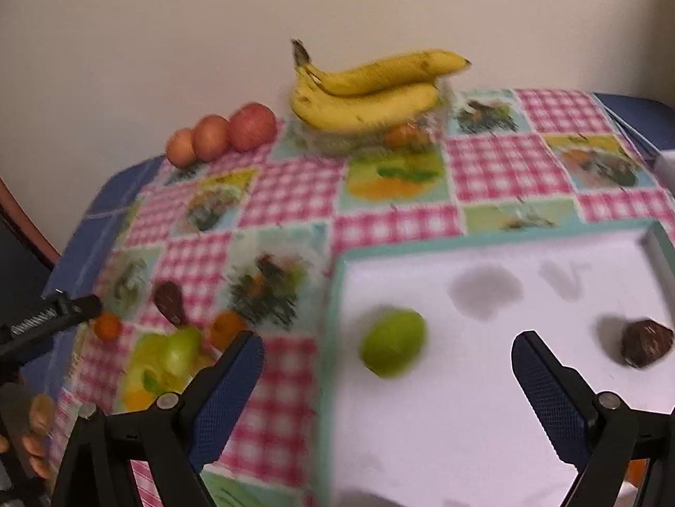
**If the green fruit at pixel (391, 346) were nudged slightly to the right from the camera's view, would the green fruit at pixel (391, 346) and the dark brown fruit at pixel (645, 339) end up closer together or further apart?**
Closer together

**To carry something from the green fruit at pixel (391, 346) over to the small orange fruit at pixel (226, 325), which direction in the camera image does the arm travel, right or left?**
Left

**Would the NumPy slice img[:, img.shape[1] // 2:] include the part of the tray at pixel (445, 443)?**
Yes

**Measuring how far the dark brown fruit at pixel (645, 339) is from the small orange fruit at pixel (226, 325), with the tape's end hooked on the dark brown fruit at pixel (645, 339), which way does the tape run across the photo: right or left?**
Left

